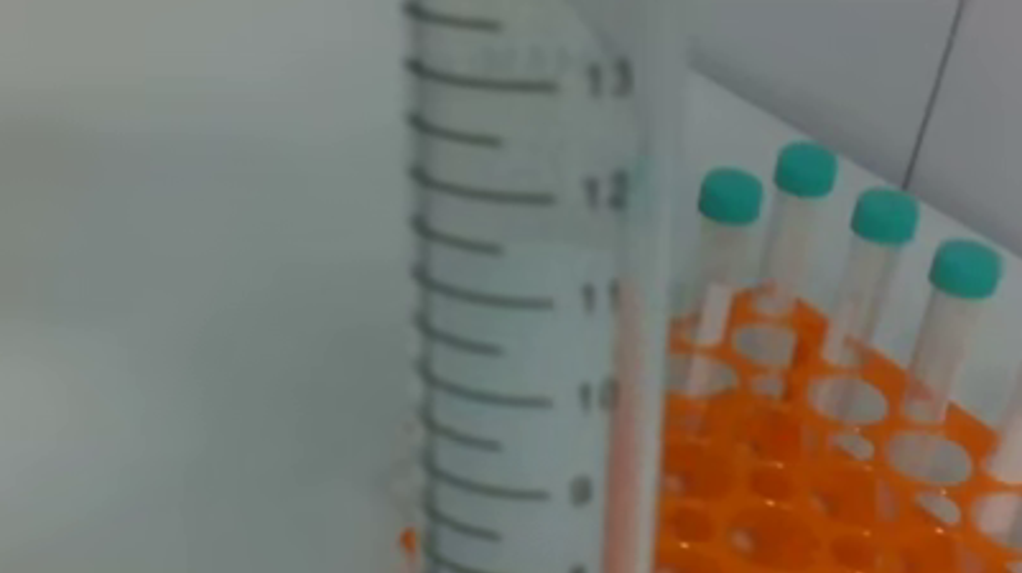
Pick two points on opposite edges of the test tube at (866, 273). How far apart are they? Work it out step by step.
True size ≈ 6.4 cm
Opposite edges: (836, 366), (894, 192)
Size in pixels = sqrt((894 - 836)^2 + (366 - 192)^2) = 183 px
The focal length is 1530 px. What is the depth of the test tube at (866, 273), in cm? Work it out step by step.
Distance from the camera = focal length * true size / size in pixels = 1530 * 6.4 / 183 = 53.5 cm
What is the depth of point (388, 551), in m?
0.525
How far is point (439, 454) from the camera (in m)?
0.095
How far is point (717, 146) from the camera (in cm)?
77.8
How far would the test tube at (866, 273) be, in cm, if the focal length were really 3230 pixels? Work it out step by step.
Distance from the camera = focal length * true size / size in pixels = 3230 * 6.4 / 183 = 113.0 cm
